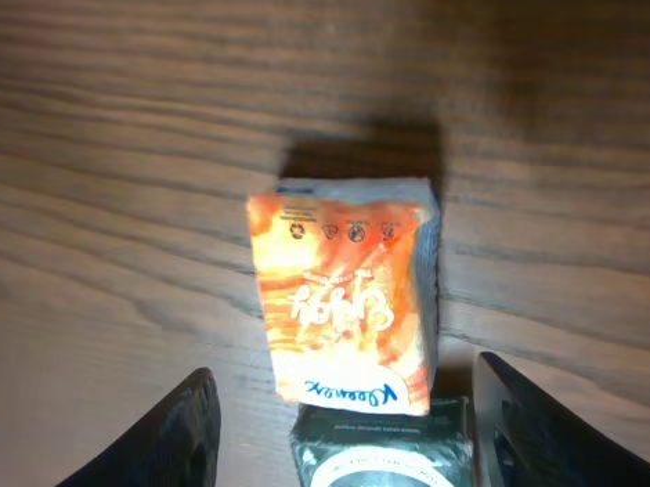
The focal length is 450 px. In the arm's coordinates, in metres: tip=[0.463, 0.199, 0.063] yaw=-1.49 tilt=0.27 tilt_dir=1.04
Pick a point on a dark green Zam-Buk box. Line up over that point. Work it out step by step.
Dark green Zam-Buk box: at (358, 450)
Going straight down, the gripper lands at: (365, 319)
Gap right in the image ≈ -0.002 m
Gap up in the image ≈ -0.055 m
Image right, in the arm's axes = (cos(yaw), sin(yaw)) = (cos(-1.49), sin(-1.49)) = (0.081, -0.997)
Image up, in the arm's axes = (-sin(yaw), cos(yaw)) = (0.997, 0.081)
Move = gap right × image right + gap up × image up = -0.002 × (0.081, -0.997) + (-0.055) × (0.997, 0.081) = (-0.055, -0.002) m
Target = tip + move = (0.463, 0.199) + (-0.055, -0.002) = (0.408, 0.197) m
Length of the move = √((-0.055)² + (-0.002)²) = 0.055 m
Lined up already (within 0.02 m)? 0.055 ≥ 0.02, so no
